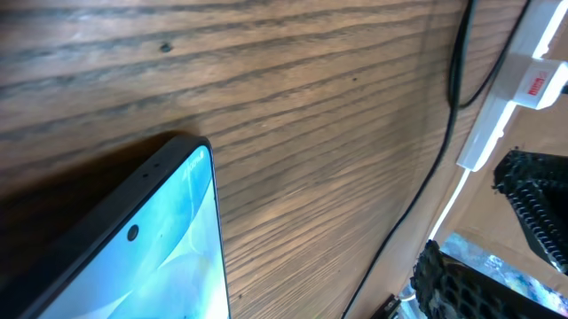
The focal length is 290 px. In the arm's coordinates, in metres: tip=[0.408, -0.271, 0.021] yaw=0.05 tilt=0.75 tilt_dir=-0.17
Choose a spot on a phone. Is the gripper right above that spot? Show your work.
Phone: pixel (140, 252)
Going straight down, the gripper lands at: (225, 207)
Gap right in the image ≈ -0.035 m
Gap up in the image ≈ 0.024 m, ignoring height (the point only appears below the landing spot because of the viewpoint)
Image right, in the arm's axes = (cos(yaw), sin(yaw)) = (cos(0.05), sin(0.05)) = (0.999, 0.050)
Image up, in the arm's axes = (-sin(yaw), cos(yaw)) = (-0.050, 0.999)
Move = gap right × image right + gap up × image up = -0.035 × (0.999, 0.050) + 0.024 × (-0.050, 0.999) = (-0.036, 0.022) m
Target = tip + move = (0.408, -0.271) + (-0.036, 0.022) = (0.372, -0.249) m
Distance to move = √((-0.036)² + 0.022²) = 0.042 m
Lined up (within 0.02 m)? 0.042 ≥ 0.02, so no
